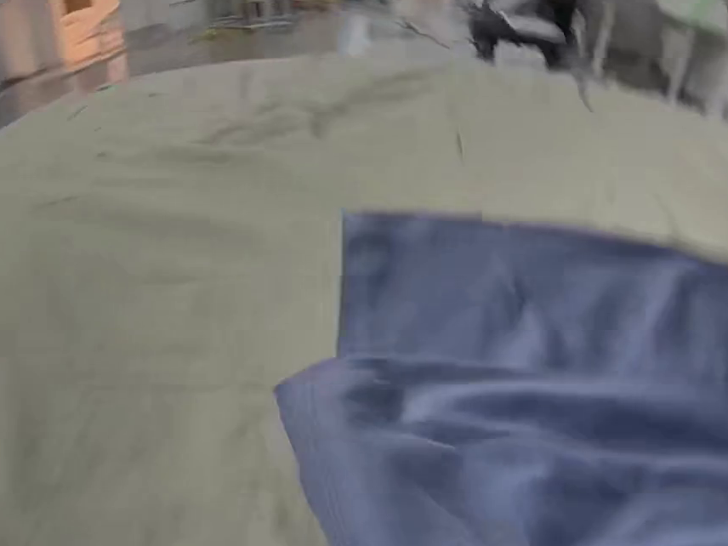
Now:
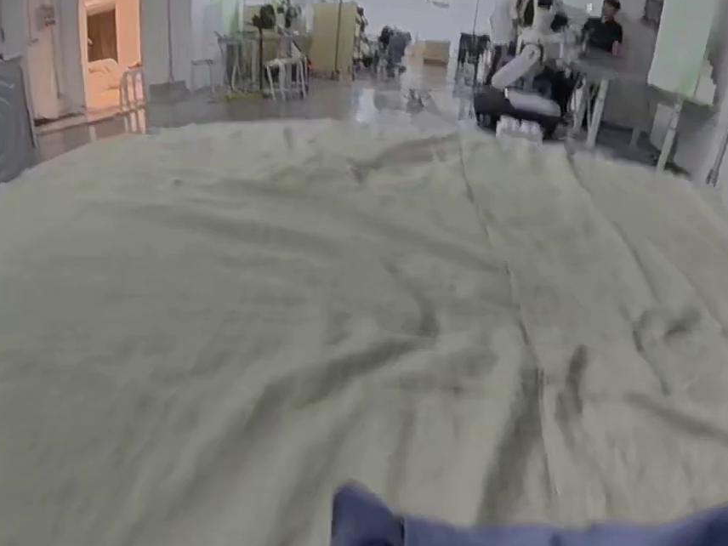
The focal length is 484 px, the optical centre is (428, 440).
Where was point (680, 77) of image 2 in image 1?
[692, 4]
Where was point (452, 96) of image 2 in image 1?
[447, 22]
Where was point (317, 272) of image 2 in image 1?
[238, 292]
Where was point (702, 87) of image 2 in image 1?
[716, 15]
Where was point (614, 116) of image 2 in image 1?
[621, 42]
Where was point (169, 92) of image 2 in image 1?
[150, 35]
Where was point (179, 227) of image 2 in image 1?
[84, 227]
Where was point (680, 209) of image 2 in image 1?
[718, 157]
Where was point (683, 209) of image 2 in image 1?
[721, 157]
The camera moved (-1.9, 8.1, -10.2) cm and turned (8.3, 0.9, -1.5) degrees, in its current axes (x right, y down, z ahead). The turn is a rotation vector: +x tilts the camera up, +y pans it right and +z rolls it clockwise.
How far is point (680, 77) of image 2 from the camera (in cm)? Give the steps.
Match in image 1: (692, 4)
Lens distortion: too large to triangulate
Depth ~ 277.6 cm
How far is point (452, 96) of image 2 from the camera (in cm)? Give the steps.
Match in image 1: (447, 22)
Lens distortion: too large to triangulate
Depth ~ 458.4 cm
